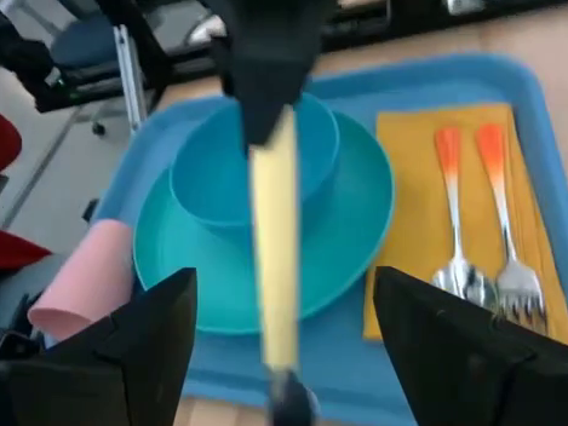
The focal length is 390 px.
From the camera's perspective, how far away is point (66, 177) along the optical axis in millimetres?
1999

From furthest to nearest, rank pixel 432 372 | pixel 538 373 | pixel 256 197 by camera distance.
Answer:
pixel 256 197
pixel 432 372
pixel 538 373

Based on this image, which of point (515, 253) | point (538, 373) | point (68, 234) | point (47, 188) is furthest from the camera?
point (47, 188)

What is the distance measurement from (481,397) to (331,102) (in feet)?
1.352

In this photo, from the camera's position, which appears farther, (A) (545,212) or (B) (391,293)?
(A) (545,212)

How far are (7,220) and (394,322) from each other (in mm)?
2395

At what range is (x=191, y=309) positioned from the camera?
0.093 metres

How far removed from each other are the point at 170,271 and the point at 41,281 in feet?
1.352

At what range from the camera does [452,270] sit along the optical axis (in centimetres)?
29.2

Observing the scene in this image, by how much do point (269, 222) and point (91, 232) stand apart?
0.289 m

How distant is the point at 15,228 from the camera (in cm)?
186.5

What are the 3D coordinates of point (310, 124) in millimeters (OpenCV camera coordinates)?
(23, -79, 351)

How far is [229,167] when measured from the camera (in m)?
0.387

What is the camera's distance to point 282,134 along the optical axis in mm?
165

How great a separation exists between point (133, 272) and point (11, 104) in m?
2.883

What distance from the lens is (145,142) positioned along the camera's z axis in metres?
0.502

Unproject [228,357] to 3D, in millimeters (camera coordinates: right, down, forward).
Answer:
(-47, 120, 318)

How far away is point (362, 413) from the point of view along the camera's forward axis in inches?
9.91

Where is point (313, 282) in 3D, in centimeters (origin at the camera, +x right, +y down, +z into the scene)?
(2.3, 5.7, 32.3)

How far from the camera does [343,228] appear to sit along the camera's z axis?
1.130 ft

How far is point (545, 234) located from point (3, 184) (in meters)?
0.846

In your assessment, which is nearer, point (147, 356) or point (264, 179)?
point (147, 356)

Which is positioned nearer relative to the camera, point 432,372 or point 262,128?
point 432,372
